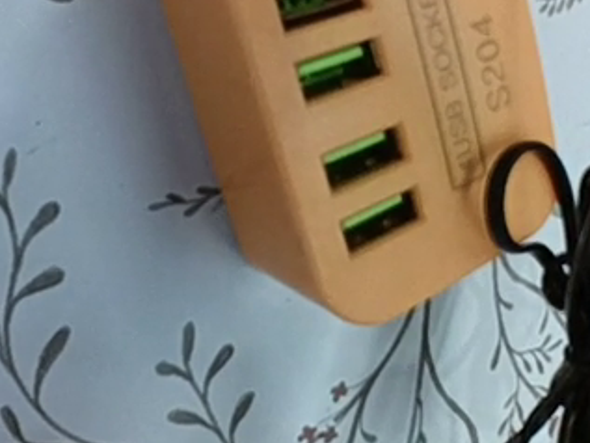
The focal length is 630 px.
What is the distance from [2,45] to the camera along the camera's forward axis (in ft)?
0.291

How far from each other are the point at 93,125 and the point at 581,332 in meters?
0.089

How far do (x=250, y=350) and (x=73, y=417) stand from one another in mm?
35

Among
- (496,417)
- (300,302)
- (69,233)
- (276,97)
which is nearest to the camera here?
(276,97)

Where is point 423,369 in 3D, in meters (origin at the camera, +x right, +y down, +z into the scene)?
(0.028, 0.033, 0.137)

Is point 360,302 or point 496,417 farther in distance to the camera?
point 496,417

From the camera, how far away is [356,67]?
8.2 cm

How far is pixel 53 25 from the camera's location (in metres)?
0.091

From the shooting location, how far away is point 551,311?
15.2 cm

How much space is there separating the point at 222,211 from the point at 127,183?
17 mm

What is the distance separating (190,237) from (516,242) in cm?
5.4

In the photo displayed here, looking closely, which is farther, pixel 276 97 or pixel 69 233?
pixel 69 233

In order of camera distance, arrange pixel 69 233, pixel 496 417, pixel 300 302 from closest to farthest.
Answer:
pixel 69 233, pixel 300 302, pixel 496 417

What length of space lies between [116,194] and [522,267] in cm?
9.5

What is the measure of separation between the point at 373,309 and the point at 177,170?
40 mm

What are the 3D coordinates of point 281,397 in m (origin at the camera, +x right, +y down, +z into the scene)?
(-0.003, 0.035, 0.123)

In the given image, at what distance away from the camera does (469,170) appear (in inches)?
3.59

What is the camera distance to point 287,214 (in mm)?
84

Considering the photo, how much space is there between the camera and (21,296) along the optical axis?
0.098 metres

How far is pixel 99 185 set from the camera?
0.100 meters

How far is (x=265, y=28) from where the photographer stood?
0.074 m

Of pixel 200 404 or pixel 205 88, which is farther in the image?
pixel 200 404

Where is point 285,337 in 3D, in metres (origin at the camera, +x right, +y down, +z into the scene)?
(-0.002, 0.022, 0.121)
